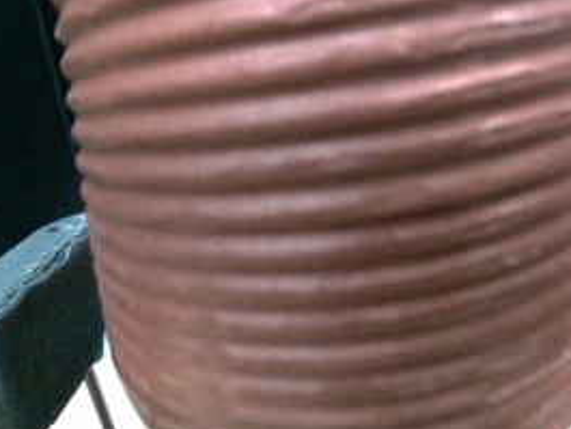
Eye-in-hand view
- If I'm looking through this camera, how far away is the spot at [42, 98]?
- About 110.1 centimetres.
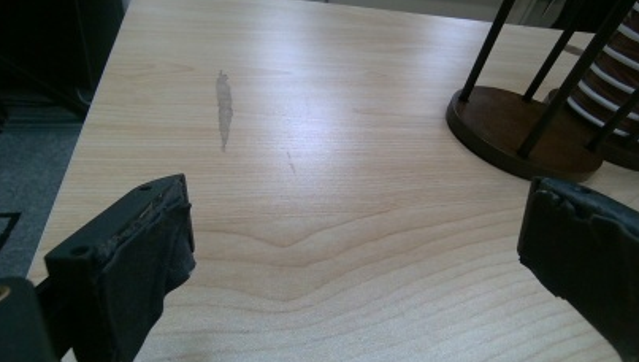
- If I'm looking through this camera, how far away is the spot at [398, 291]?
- About 14.2 centimetres.
